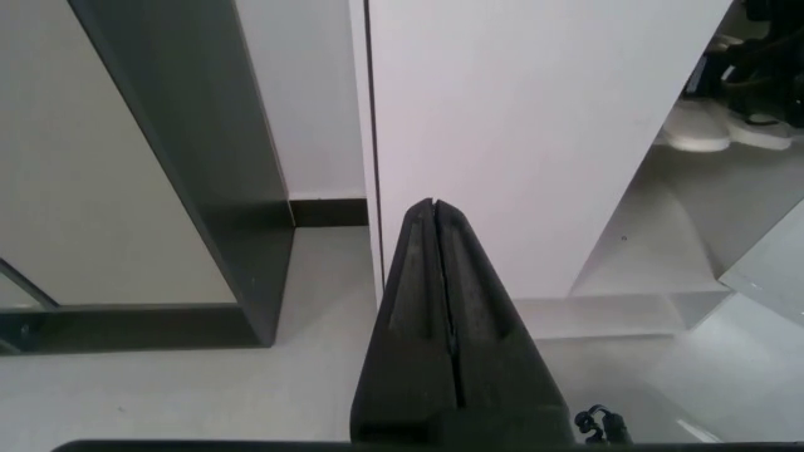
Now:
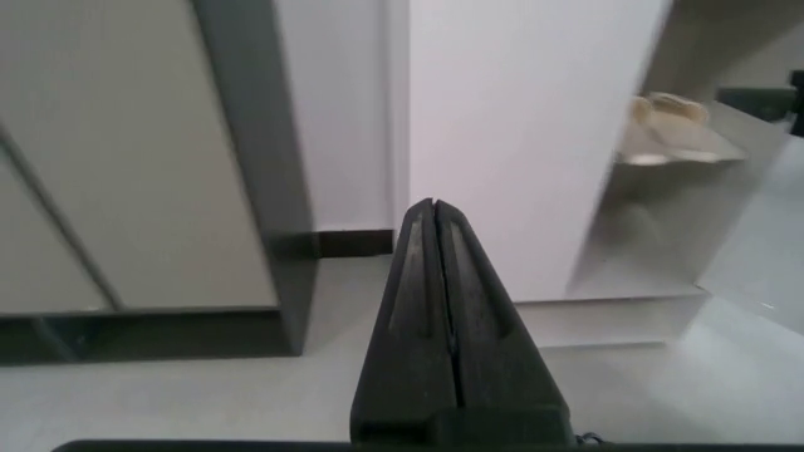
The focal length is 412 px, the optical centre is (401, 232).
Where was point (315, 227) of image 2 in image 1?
[288, 196]
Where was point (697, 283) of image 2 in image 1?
[722, 279]
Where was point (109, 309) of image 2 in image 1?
[44, 306]
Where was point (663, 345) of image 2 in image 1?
[672, 337]
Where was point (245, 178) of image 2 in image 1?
[174, 169]
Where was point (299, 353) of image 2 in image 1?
[270, 343]
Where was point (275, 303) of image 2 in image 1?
[233, 299]
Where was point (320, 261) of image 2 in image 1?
[296, 231]
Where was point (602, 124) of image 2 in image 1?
[642, 107]
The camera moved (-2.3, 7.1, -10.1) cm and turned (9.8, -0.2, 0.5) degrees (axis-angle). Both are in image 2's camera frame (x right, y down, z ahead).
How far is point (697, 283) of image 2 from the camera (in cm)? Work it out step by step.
Same point in image 1: (722, 279)
Lens distortion: small
Without the rotation = (722, 279) rotated by (-9.8, 0.2, -0.5) degrees = (736, 350)
Shift in y = 350 - 283 = 67 px
Pixels from centre = 350 - 232 = 118 px
Depth = (focal length * move down - pixels from centre * move ahead) / shift = (412 * 7.1 - 118 * (-10.1)) / 67 = (2925.2 - (-1191.8)) / 67 = 4117 / 67 = 61.4 cm
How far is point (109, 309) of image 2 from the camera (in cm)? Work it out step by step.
Same point in image 1: (44, 306)
Lens distortion: small
Without the rotation = (44, 306) rotated by (-9.8, 0.2, -0.5) degrees = (31, 385)
Shift in x = 31 - 109 = -78 px
Pixels from centre = 31 - 401 = -370 px
Depth = (focal length * move right - pixels from centre * move ahead) / shift = (412 * (-2.3) - (-370) * (-10.1)) / (-78) = (-947.6 - 3737) / (-78) = -4684.6 / (-78) = 60.1 cm
